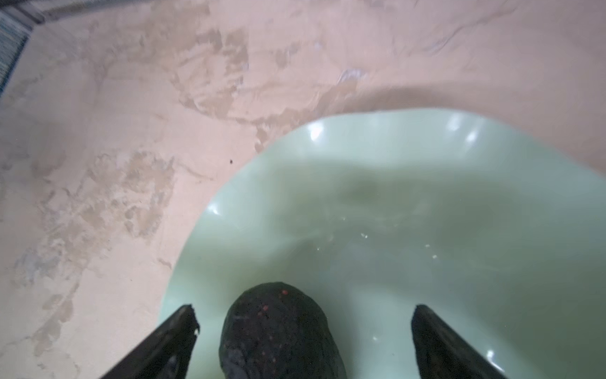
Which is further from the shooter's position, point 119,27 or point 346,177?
point 119,27

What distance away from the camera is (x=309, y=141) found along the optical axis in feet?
0.421

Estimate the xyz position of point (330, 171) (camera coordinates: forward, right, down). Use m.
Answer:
(0.135, 0.016, -0.010)

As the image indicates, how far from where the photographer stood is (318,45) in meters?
0.221

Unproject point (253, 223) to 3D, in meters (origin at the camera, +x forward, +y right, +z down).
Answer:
(0.148, -0.031, 0.020)

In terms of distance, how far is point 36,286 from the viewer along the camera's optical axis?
25.6cm

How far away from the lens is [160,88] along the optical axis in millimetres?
275

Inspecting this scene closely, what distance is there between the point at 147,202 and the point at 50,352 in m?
0.159

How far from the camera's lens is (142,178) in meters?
0.247

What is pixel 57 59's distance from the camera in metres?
0.369

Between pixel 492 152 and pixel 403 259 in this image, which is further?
pixel 403 259

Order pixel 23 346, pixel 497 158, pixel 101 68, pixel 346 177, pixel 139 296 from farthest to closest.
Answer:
pixel 101 68 > pixel 23 346 > pixel 139 296 > pixel 346 177 > pixel 497 158

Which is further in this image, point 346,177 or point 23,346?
point 23,346

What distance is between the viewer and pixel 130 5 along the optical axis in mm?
343

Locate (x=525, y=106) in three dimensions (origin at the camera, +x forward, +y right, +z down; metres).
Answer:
(0.157, 0.148, -0.052)

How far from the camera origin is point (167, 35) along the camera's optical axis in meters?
0.296

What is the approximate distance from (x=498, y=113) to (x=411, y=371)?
0.540ft

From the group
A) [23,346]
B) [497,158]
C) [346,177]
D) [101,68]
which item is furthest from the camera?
[101,68]

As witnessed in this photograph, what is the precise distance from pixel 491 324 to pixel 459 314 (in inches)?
0.58

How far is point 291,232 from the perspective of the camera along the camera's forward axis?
0.160 metres

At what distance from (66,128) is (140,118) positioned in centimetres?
13.4

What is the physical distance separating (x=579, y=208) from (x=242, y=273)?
0.543ft

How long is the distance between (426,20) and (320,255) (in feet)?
0.648
